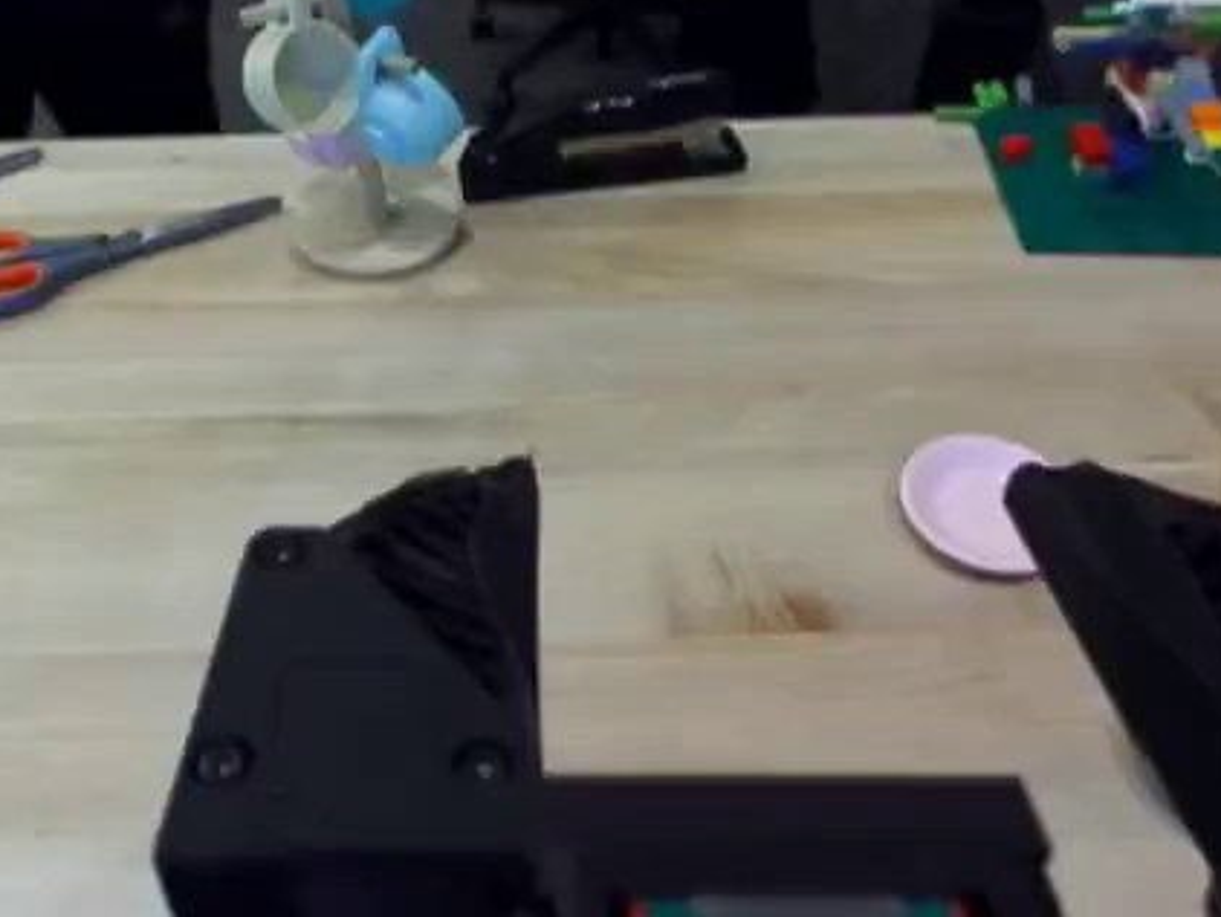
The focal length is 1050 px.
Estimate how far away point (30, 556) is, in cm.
48.2
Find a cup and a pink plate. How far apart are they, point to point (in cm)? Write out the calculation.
Cup: at (412, 120), depth ~ 54.3 cm
Pink plate: at (953, 484), depth ~ 49.2 cm
Difference across the image ~ 31.7 cm
Depth difference = 54.3 - 49.2 = 5.1 cm
Distance = sqrt(difference across the image**2 + depth difference**2) = sqrt(31.7**2 + 5.1**2) = 32.1 cm
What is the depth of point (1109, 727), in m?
0.414
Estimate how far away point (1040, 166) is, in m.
0.670
